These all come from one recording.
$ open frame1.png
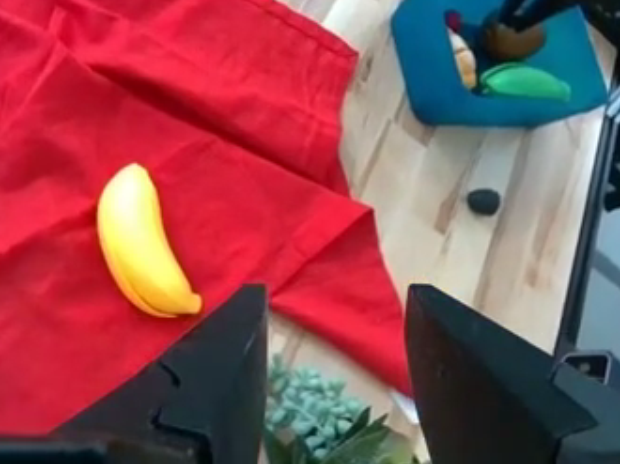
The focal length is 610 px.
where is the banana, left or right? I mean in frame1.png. left
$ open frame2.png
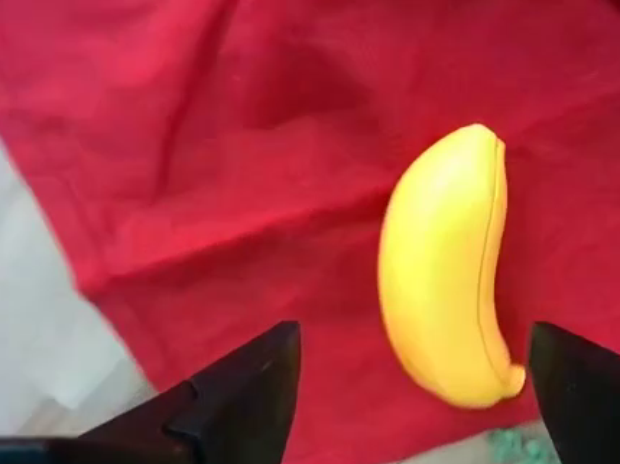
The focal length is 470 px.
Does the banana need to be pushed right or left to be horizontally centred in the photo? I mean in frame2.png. left
